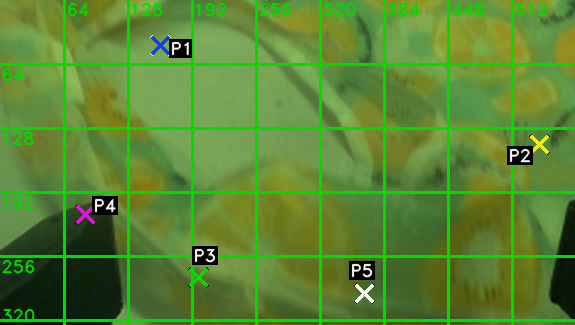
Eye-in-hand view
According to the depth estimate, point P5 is 104 millimetres from the camera.
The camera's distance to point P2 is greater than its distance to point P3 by 64 millimetres.
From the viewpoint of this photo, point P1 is 229 millimetres away.
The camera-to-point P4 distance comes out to 83 millimetres.
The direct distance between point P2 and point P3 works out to 147 millimetres.
